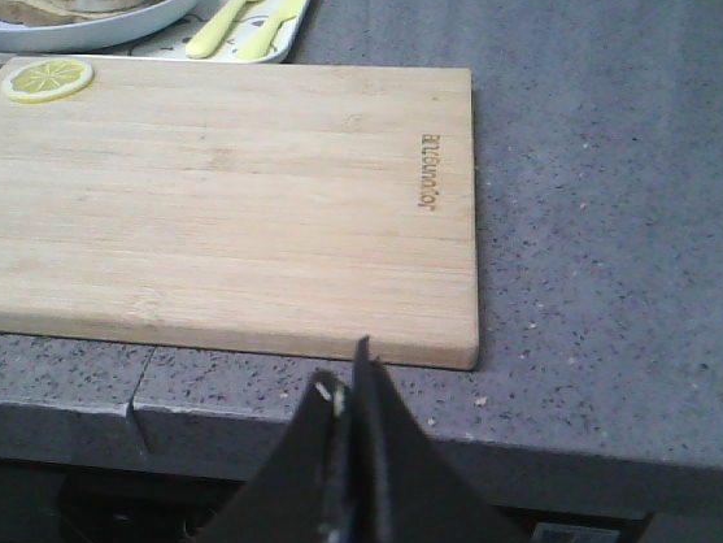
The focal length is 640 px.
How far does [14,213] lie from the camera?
325 millimetres

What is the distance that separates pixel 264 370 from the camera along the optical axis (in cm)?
27.4

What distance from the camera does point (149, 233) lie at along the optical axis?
31.3 centimetres

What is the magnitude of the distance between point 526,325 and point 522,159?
0.131 m

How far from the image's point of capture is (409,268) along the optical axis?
29.4 cm

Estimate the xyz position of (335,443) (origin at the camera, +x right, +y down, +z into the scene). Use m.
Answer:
(-0.004, 0.024, 0.089)

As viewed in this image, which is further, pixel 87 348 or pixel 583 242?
pixel 583 242

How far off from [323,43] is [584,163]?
23.3cm

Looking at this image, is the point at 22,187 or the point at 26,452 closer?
the point at 26,452

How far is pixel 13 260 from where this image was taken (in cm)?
30.0

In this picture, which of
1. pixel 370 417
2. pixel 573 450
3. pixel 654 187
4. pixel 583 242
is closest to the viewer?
pixel 370 417

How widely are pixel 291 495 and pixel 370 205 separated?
258mm

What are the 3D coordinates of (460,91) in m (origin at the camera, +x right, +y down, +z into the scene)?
(0.063, -0.115, 0.408)

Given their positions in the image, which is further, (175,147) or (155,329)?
(175,147)

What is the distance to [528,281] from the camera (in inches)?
12.20

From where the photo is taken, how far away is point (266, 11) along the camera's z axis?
0.540 m

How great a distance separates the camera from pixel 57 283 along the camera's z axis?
0.289m

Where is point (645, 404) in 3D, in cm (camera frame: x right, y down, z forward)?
(11.2, 5.2, 26.1)

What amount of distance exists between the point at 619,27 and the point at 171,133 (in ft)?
1.199

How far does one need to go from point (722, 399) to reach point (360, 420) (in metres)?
0.221

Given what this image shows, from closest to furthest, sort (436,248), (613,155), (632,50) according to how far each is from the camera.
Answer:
1. (436,248)
2. (613,155)
3. (632,50)

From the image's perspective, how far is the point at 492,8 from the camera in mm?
546

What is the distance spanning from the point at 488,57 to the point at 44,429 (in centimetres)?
38.4
